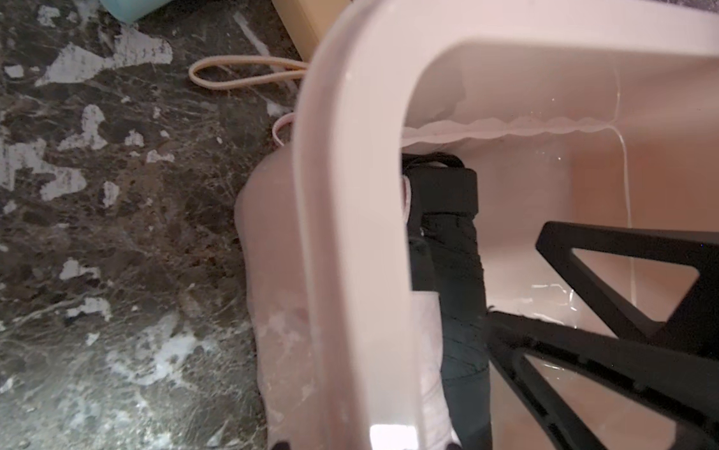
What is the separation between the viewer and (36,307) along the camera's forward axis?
0.525 ft

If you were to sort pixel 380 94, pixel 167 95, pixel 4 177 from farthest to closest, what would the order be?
1. pixel 167 95
2. pixel 4 177
3. pixel 380 94

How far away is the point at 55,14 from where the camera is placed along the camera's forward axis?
16.1 cm

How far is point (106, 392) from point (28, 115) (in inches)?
4.03

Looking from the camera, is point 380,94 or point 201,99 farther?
point 201,99

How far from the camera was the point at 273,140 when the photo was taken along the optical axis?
20.2 centimetres

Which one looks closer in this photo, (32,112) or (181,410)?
(32,112)

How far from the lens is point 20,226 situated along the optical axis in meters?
0.157

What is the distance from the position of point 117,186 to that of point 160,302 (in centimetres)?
4.8

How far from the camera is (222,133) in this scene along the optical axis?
0.631ft

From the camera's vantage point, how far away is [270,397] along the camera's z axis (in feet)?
0.602

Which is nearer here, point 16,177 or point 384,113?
point 384,113

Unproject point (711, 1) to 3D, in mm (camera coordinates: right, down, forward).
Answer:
(375, -222, 449)

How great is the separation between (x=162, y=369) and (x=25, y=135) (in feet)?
0.323

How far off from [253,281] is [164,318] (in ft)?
0.131

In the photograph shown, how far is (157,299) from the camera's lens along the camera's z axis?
18.0 cm

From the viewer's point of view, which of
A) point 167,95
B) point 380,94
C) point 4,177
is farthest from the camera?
point 167,95

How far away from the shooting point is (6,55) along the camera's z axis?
15.5cm

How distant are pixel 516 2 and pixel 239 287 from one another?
0.523ft

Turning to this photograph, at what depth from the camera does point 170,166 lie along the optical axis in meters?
0.182

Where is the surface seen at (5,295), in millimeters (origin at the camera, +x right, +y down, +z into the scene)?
(-127, 24, 155)

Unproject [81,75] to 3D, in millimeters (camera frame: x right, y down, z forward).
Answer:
(-106, -53, 166)

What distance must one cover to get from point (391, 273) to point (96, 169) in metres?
0.153
